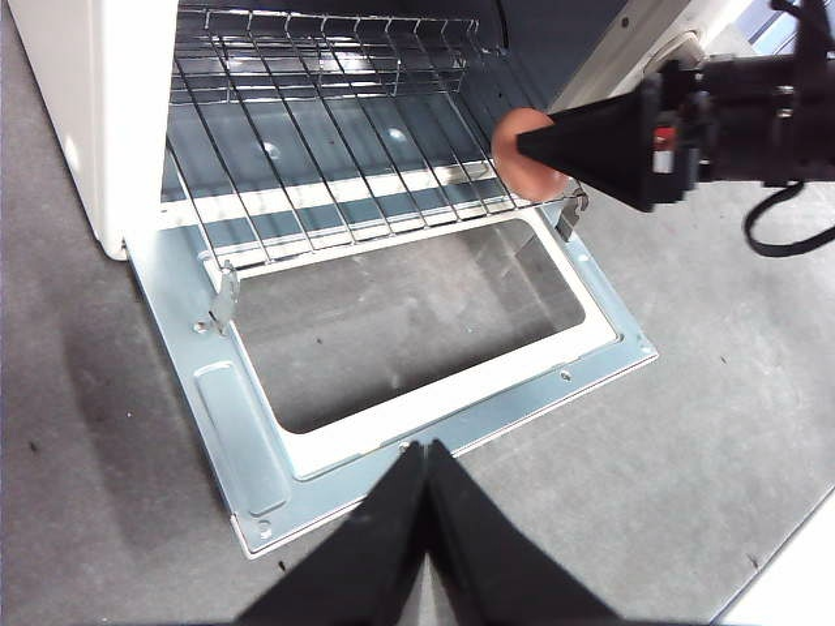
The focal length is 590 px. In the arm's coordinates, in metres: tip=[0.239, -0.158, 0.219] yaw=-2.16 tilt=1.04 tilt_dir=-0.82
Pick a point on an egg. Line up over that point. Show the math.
Egg: at (517, 131)
Going straight down, the gripper lands at: (269, 623)
Offset right in the picture: about 0.085 m
Offset up in the picture: about 0.246 m
Picture right, in the arm's axes = (cos(yaw), sin(yaw)) = (cos(-2.16), sin(-2.16)) = (-0.556, -0.831)
Picture up, in the arm's axes = (-sin(yaw), cos(yaw)) = (0.831, -0.556)
Move = offset right * picture right + offset up * picture up = 0.085 * (-0.556, -0.831) + 0.246 * (0.831, -0.556) = (0.157, -0.207) m
New position = tip + move = (0.239, -0.158) + (0.157, -0.207) = (0.396, -0.365) m
Length of the move = sqrt(0.157^2 + (-0.207)^2) = 0.260 m
Lined up before the move (within 0.02 m)? 0.260 >= 0.02, so no
